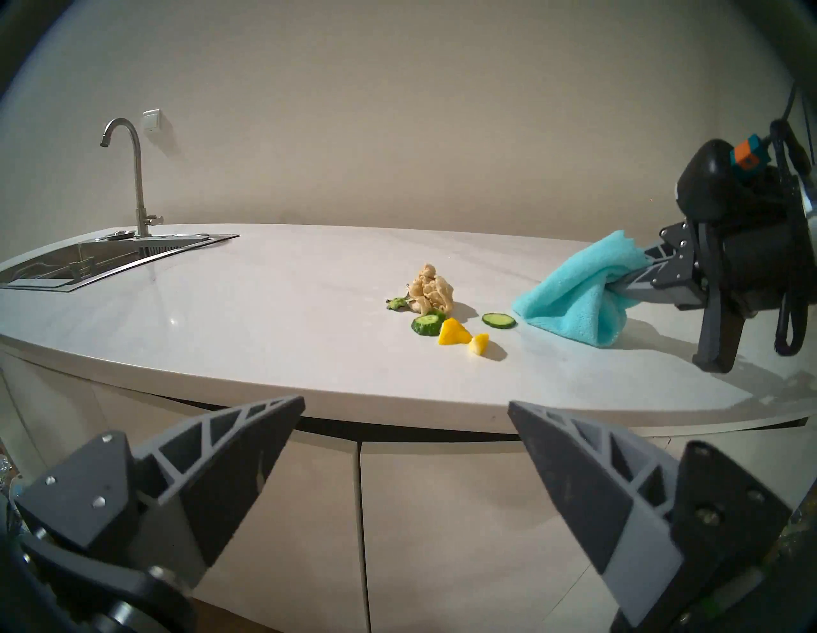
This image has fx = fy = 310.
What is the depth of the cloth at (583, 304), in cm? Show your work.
True span ~ 9.8 cm
Opposite edges: (549, 331), (648, 256)
Span in the image = sqrt((648 - 549)**2 + (331 - 256)**2) = 124 px
Depth = focal length * true span / span in the image = 310 * 9.8 / 124 = 24.5 cm
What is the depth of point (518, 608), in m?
0.198
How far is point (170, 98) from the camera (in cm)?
91.8
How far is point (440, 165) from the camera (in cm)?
102.8
